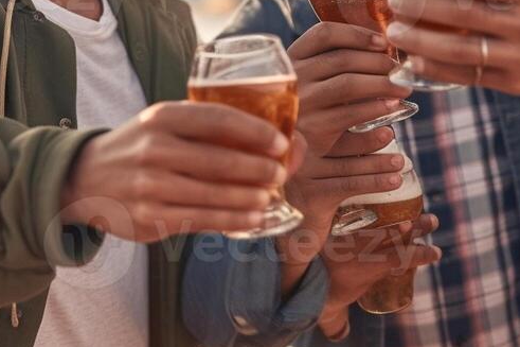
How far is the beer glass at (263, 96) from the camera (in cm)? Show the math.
Edge pixels: (235, 36), (258, 238)
Real size ≈ 13.3 cm
Apparent size = √((258 - 235)² + (238 - 36)²) = 203 px
Focal length ≈ 1280 px
Depth = focal length × real size / apparent size = 1280 × 13.3 / 203 = 83.9 cm
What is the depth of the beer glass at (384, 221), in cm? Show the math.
Edge pixels: (403, 154), (366, 313)
Real size ≈ 14.4 cm
Apparent size = √((403 - 366)² + (313 - 154)²) = 163 px
Depth = focal length × real size / apparent size = 1280 × 14.4 / 163 = 113.1 cm
